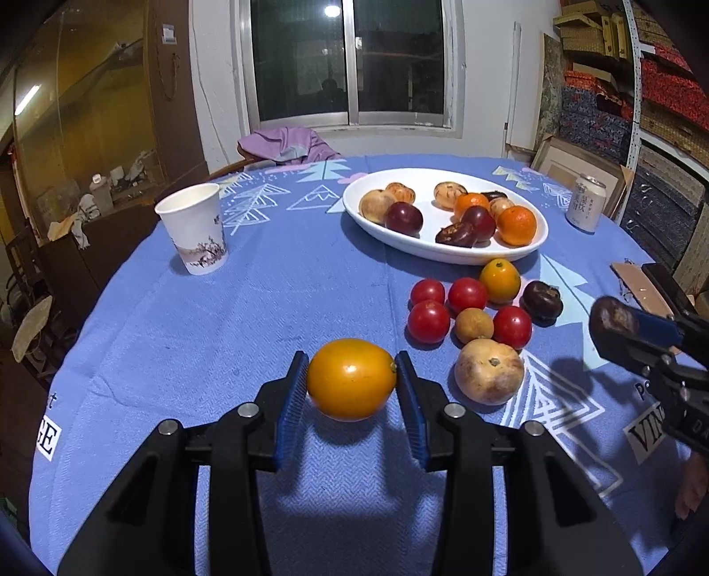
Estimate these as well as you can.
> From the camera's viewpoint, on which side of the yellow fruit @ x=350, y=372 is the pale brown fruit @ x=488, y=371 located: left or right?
right
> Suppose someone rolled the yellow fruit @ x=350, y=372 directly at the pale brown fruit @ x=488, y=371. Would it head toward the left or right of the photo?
right
